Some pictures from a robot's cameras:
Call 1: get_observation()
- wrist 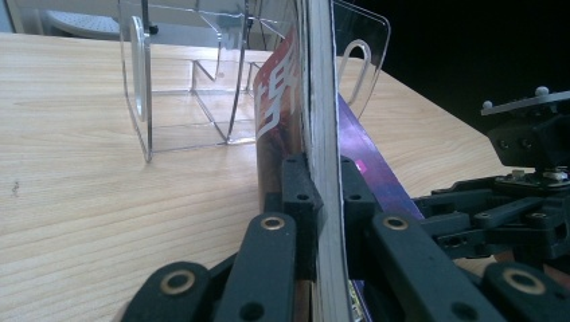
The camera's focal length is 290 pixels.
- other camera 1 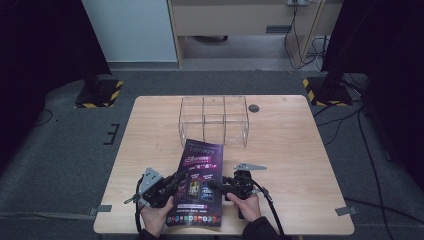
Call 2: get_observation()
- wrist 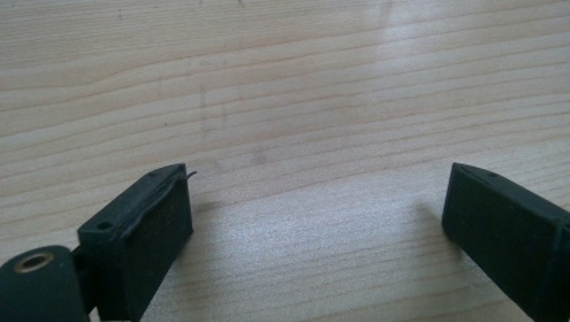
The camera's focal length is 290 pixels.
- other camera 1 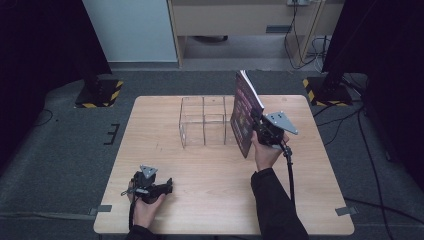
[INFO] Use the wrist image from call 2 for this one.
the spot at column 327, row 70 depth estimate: 13.2 cm
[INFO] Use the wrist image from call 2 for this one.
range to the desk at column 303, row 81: 12.9 cm
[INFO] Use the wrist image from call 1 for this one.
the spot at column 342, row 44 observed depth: 35.1 cm
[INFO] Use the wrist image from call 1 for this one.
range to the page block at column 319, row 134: 8.4 cm
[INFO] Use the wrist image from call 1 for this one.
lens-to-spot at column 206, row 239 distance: 21.2 cm
